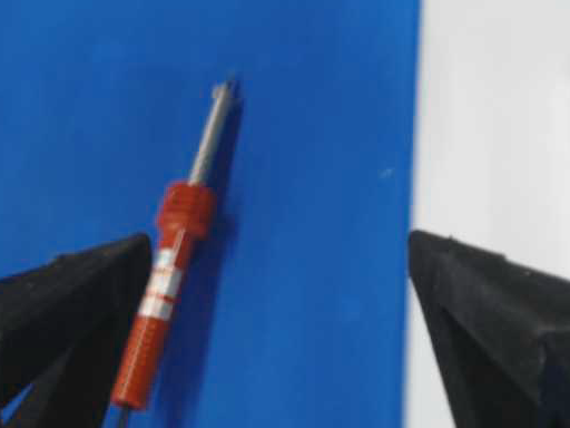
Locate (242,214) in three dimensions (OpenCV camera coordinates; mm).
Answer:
(-22, 0, 378)

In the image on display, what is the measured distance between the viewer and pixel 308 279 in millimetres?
355

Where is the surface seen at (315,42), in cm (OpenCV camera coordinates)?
(1.8, -10.1, 42.8)

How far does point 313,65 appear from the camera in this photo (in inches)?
16.54

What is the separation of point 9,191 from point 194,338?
142 millimetres

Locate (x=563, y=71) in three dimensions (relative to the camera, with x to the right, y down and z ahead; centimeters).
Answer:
(15.2, -7.7, 39.4)

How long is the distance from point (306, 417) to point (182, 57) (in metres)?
0.229

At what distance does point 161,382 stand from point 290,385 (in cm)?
5.9

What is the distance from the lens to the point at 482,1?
0.426m

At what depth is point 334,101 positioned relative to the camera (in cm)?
40.7

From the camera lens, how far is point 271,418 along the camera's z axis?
324 millimetres

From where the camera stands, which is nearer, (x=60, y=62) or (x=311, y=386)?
(x=311, y=386)

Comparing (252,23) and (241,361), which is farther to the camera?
(252,23)

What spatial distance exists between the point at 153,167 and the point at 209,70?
72 mm

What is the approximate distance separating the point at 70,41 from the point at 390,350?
277 millimetres

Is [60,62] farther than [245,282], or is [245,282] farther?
[60,62]

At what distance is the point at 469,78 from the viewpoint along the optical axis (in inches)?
15.78

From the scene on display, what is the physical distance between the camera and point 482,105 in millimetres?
393

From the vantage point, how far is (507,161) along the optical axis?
377 mm

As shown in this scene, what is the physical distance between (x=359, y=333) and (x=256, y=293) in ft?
0.175

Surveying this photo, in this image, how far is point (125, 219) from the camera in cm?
38.4
